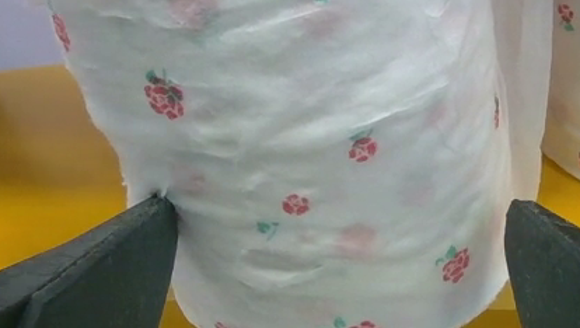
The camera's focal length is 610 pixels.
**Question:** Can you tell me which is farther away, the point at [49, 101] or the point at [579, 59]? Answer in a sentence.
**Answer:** It would be the point at [49, 101].

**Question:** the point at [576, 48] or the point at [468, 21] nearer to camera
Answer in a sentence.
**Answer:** The point at [468, 21] is nearer the lens.

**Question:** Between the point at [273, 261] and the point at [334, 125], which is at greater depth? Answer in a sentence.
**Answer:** The point at [273, 261] is farther.

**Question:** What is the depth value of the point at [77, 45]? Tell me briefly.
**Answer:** About 4.8 inches.

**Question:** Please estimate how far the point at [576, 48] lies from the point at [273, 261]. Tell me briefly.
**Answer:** Roughly 4.2 inches.

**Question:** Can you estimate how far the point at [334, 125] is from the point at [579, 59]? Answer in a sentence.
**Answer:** My estimate is 3.7 inches.

